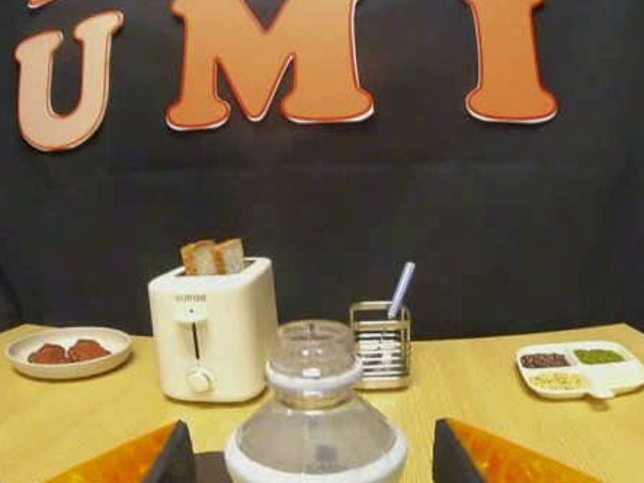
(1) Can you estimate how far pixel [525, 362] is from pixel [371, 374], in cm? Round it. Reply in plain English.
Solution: Measured in 3D, the distance from pixel [371, 374] to pixel [525, 362] is 17 cm.
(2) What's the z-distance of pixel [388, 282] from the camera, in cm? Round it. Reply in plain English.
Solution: The depth of pixel [388, 282] is 71 cm.
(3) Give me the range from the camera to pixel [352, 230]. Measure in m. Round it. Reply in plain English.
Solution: The estimated depth of pixel [352, 230] from the camera is 0.71 m.
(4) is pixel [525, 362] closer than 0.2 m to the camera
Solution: No
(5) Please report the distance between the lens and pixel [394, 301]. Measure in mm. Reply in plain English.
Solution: Relative to the camera, pixel [394, 301] sits at a depth of 557 mm.
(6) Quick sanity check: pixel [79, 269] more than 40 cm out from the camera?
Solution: Yes
